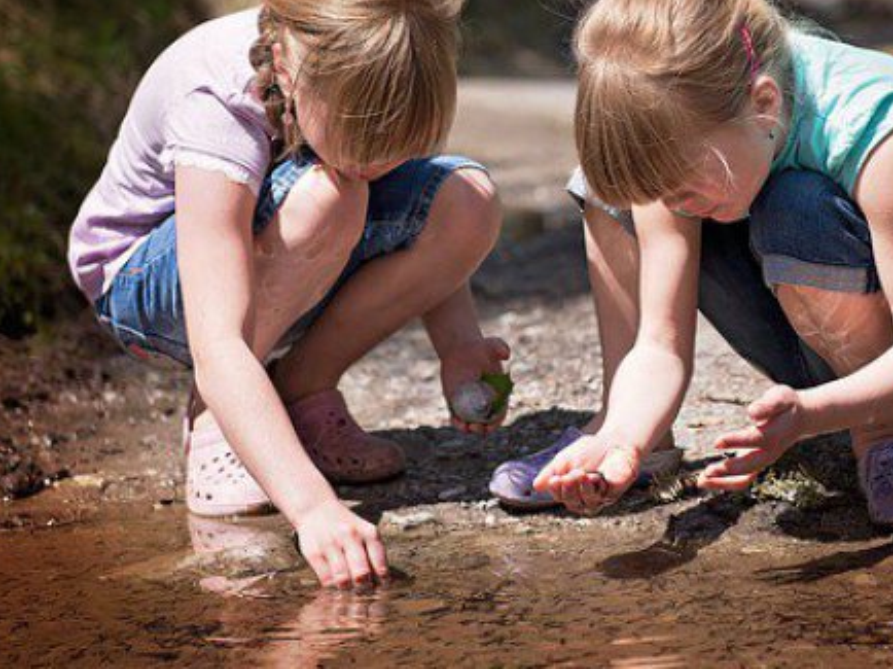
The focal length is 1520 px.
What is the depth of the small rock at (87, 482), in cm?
296.5
